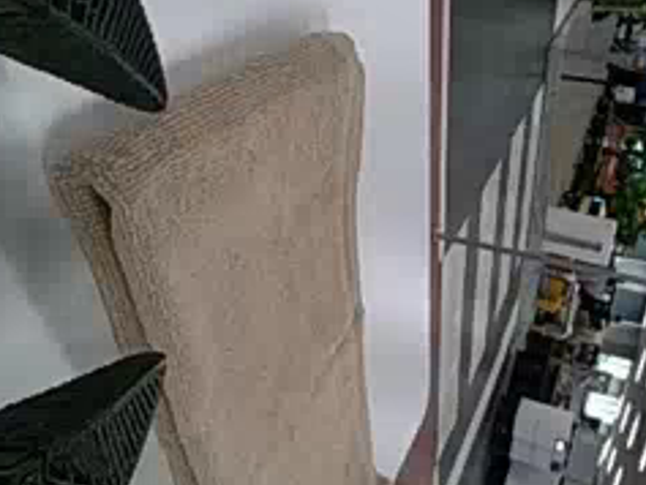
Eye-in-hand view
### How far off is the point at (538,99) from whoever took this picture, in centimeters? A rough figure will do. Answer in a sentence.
In this image, the depth of the point at (538,99) is roughly 613 centimeters.

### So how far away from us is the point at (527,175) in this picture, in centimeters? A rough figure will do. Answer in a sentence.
The estimated depth of the point at (527,175) from the camera is 636 centimeters.

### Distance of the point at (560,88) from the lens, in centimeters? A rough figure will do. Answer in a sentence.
In camera coordinates, the point at (560,88) has a depth of 708 centimeters.

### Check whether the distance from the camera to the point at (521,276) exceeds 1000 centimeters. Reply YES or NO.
NO.

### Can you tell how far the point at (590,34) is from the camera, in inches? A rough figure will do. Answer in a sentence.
The range from the camera to the point at (590,34) is 327 inches.

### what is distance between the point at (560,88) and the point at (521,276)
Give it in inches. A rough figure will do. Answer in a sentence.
The vector from the point at (560,88) to the point at (521,276) has a length of 98 inches.

